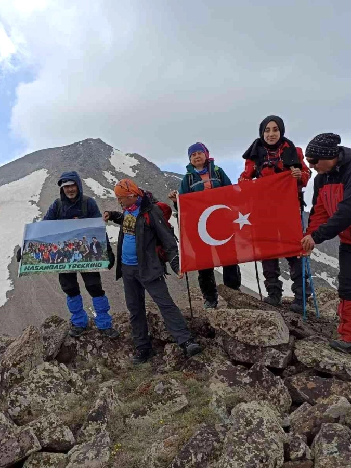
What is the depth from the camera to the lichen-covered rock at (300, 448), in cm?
364.8
